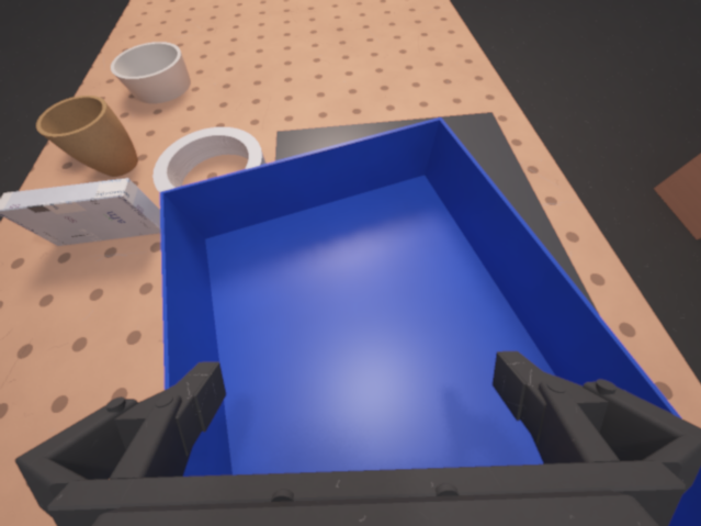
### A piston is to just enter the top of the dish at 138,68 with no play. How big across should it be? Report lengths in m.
about 0.07 metres

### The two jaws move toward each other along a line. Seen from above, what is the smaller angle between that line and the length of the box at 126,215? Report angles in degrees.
about 6°

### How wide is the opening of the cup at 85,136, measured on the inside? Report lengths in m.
about 0.05 metres

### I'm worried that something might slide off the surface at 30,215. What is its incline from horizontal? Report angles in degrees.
about 90°

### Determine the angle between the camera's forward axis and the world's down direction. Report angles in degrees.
about 28°

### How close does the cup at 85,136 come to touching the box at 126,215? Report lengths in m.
about 0.05 metres

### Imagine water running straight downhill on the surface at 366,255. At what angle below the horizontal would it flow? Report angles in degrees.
about 0°

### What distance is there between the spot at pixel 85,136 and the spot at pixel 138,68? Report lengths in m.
about 0.19 metres

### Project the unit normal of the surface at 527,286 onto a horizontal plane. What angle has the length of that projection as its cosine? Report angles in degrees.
about 0°

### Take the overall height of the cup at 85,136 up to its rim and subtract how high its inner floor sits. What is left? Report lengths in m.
about 0.05 metres

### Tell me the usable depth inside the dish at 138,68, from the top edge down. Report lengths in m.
about 0.03 metres

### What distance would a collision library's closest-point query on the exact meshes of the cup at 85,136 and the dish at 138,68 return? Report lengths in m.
about 0.07 metres

